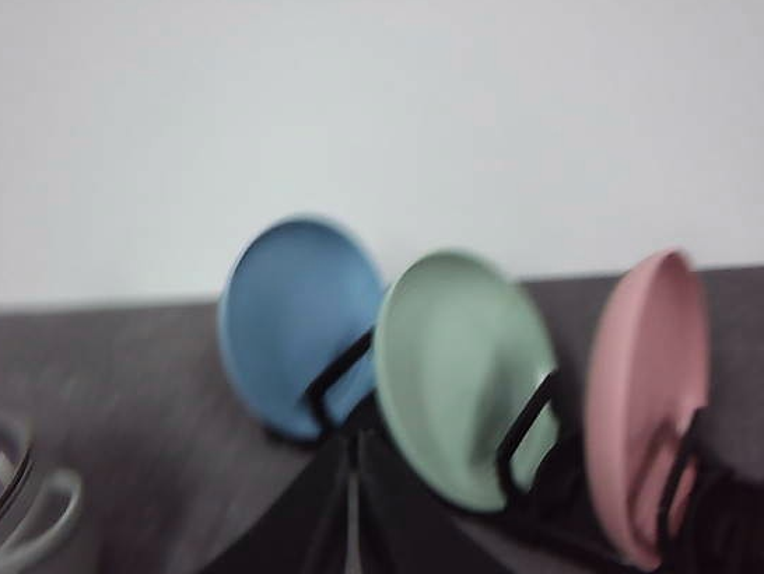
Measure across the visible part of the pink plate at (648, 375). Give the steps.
Physical size ≈ 18.0 cm
Opposite edges: (632, 562), (658, 254)
Size in the image = √((658 - 632)² + (562 - 254)²) = 309 px
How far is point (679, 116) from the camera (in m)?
0.66
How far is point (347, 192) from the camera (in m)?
0.77
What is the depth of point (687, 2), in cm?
60.4
